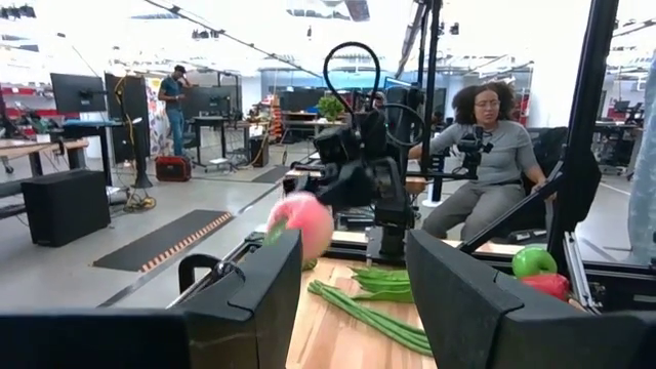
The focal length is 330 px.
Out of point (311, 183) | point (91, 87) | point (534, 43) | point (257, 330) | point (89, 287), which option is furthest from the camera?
point (534, 43)

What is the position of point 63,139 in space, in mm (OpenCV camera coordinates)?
(-2646, -470, 3252)

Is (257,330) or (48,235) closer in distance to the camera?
(257,330)

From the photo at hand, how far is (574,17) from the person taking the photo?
4.02 meters

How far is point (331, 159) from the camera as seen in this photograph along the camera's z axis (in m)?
0.46

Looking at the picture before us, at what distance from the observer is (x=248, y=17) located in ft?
16.05

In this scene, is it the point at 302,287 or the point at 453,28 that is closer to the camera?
the point at 302,287

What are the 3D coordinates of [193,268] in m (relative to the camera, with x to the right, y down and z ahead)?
(-0.292, 0.172, 0.705)

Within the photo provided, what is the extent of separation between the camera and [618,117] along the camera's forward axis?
4.84 metres

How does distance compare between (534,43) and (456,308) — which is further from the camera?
(534,43)

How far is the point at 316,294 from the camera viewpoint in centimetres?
65.3

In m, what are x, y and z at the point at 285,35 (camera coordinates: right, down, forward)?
(-0.681, -2.316, 5.039)

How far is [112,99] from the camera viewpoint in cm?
376.2

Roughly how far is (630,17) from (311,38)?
4258mm

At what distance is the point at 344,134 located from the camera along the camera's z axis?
452 mm

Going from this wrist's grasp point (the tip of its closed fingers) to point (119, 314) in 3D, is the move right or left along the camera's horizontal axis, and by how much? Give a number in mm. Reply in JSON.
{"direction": "left", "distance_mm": 32}

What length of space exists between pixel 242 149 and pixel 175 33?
2045mm

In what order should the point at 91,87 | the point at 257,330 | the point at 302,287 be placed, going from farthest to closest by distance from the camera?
the point at 91,87, the point at 302,287, the point at 257,330

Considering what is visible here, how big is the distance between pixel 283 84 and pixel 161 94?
1850 mm

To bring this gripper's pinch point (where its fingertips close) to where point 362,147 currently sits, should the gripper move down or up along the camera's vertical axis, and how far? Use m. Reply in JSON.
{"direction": "up", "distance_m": 0.075}

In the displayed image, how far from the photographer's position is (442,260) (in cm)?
8.0

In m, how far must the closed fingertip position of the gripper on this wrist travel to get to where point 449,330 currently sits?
0.04

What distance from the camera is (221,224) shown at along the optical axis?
3292 mm

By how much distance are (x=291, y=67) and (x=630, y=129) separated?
510.7 centimetres

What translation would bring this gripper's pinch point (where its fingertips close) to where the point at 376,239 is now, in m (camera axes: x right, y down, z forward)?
(0.110, 0.115, 0.751)

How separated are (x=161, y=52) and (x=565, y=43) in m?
5.65

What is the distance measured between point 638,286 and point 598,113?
0.38 m
